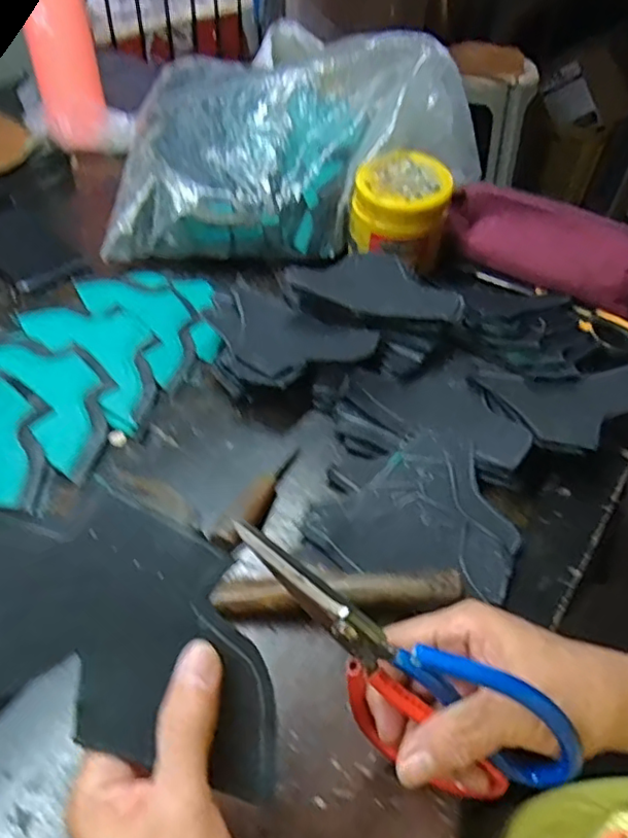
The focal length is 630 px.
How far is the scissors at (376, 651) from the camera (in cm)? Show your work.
Edges: (237, 532), (582, 751)
Real size across the line of sight ≈ 18.6 cm
Size in pixels = √((582 - 237)² + (751 - 532)²) = 409 px
Distance = focal length × real size / size in pixels = 630 × 18.6 / 409 = 28.7 cm
